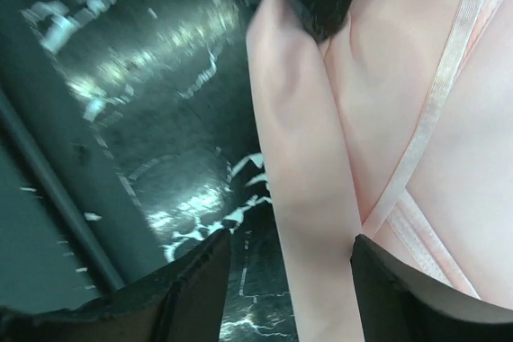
(1) Is the cloth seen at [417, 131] less than 5 cm away from the gripper tips or not? Reply YES or NO.
Solution: NO
